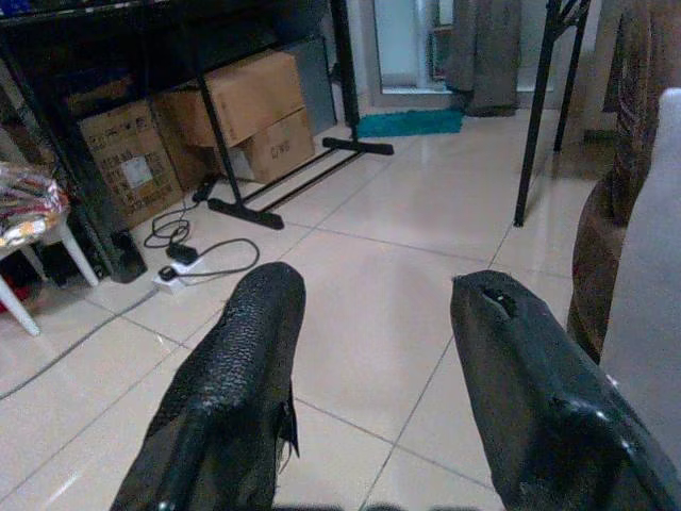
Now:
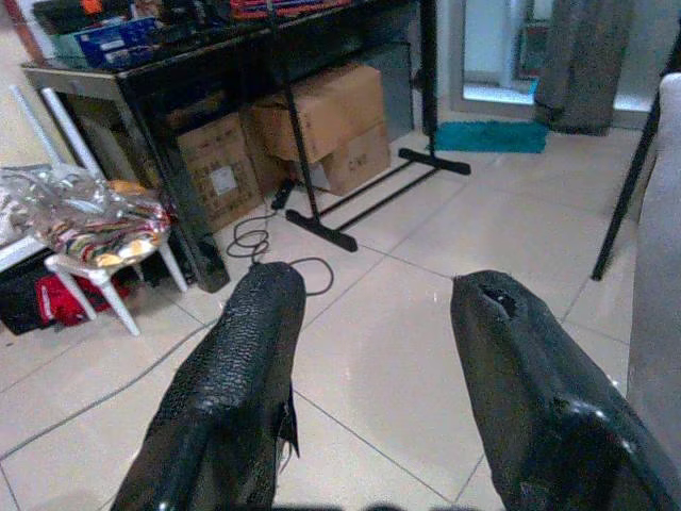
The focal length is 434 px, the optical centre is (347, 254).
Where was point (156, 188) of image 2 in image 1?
[51, 166]
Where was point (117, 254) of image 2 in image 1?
[3, 236]
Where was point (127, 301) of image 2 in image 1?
[27, 303]
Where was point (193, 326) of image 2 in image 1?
[103, 318]
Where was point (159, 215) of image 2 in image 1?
[55, 195]
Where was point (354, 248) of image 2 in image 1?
[281, 226]
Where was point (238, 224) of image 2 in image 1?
[157, 218]
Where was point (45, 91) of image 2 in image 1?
out of view
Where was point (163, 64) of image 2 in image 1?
[43, 18]
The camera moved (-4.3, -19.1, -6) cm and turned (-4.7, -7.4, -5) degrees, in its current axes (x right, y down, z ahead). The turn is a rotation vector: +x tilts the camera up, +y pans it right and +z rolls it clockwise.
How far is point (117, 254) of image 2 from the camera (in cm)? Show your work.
Same point in image 1: (3, 236)
Lens distortion: small
Without the rotation = (3, 236) rotated by (4.7, 7.4, 5) degrees = (88, 178)
Disparity in y = 178 − 254 = -76 px
Pixels from centre = 178 − 254 = -76 px
Depth = (focal length × move down − pixels from centre × move ahead) / disparity = (434 × (-19.1) − (-76) × (-6)) / (-76) = (-8289.4 − 456) / (-76) = -8745.4 / (-76) = 115.1 cm
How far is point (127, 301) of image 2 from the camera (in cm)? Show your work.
Same point in image 1: (27, 303)
Lens distortion: small
Without the rotation = (27, 303) rotated by (4.7, 7.4, 5) degrees = (106, 241)
Disparity in y = 241 − 301 = -60 px
Pixels from centre = 241 − 254 = -13 px
Depth = (focal length × move down − pixels from centre × move ahead) / disparity = (434 × (-19.1) − (-13) × (-6)) / (-60) = (-8289.4 − 78) / (-60) = -8367.4 / (-60) = 139.5 cm
